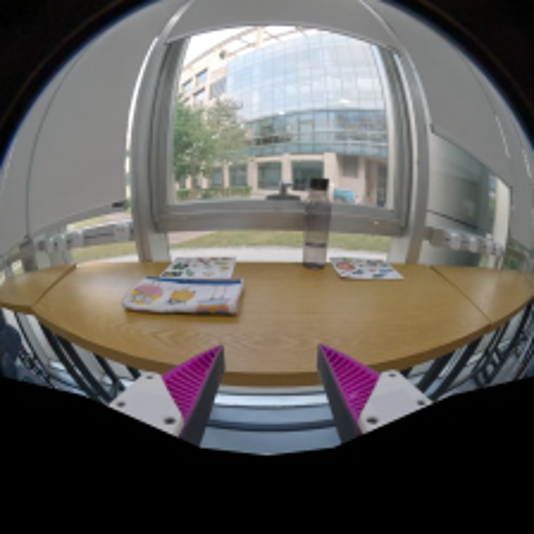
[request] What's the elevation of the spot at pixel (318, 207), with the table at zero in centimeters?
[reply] Approximately 17.5cm.
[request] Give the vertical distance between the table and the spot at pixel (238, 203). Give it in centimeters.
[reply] Approximately 16.7cm.
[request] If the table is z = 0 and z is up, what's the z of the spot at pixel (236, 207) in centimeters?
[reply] Approximately 15.4cm.
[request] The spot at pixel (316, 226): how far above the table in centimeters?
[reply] Approximately 12.4cm.
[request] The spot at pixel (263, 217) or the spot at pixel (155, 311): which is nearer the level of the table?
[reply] The spot at pixel (155, 311).
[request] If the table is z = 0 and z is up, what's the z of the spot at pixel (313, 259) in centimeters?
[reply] Approximately 3.0cm.
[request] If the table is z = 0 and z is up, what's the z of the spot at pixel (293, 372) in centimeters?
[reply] Approximately 0.0cm.
